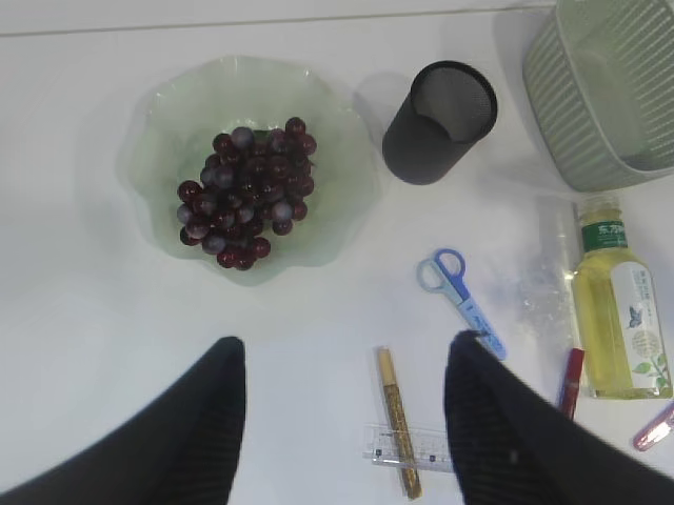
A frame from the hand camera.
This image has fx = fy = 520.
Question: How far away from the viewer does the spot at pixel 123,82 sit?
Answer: 52.6 cm.

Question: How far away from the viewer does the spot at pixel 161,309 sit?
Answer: 47.3 cm.

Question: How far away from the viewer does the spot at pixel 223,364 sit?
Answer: 10.1 cm.

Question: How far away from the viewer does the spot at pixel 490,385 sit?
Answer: 9.4 cm.

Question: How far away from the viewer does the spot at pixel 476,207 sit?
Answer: 56.3 cm.

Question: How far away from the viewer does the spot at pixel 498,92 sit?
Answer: 61.1 cm.

